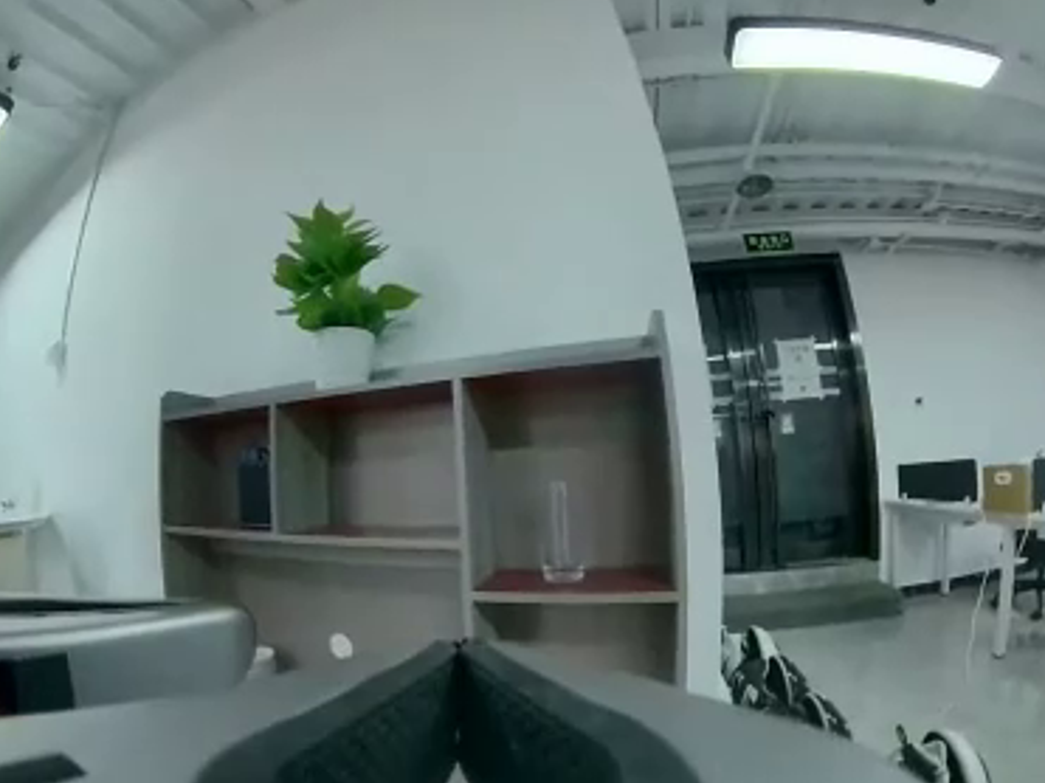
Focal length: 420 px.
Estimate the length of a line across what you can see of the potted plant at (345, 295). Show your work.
Real size ≈ 22.4 cm
Edge pixels: (305, 214), (373, 350)
Size in pixels = √((373 − 305)² + (350 − 214)²) = 152 px
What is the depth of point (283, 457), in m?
0.62
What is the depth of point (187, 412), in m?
0.68
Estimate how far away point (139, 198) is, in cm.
103.7
